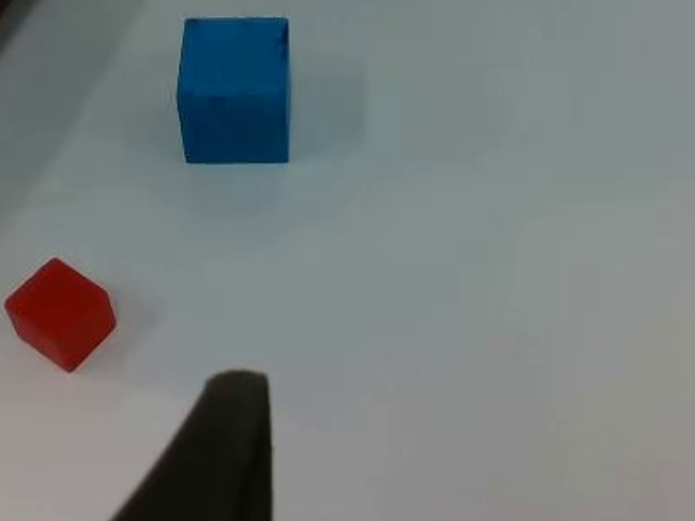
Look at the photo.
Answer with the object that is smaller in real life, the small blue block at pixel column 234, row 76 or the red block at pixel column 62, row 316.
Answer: red block
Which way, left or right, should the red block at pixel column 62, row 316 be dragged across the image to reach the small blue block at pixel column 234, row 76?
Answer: right
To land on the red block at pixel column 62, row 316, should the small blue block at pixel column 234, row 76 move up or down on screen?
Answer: down
